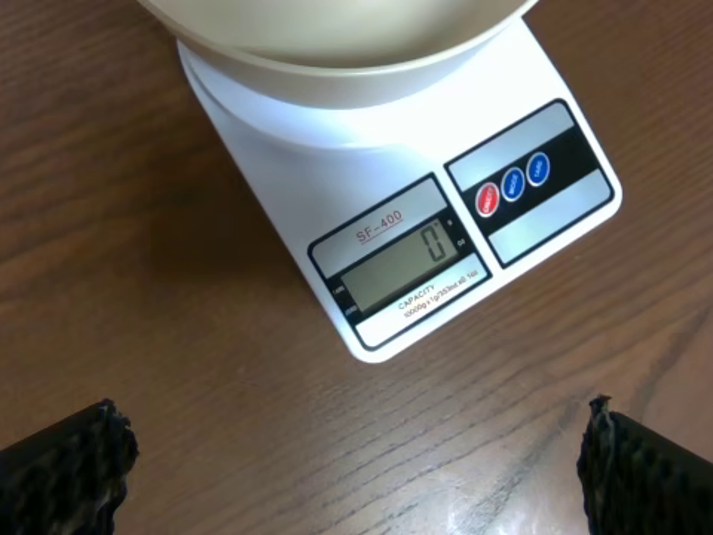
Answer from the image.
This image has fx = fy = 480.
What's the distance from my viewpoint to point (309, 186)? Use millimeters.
213
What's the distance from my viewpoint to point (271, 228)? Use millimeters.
234
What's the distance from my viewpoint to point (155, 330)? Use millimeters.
226
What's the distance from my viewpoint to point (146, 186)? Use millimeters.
233
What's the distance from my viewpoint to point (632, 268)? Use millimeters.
239
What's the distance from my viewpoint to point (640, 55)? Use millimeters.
252
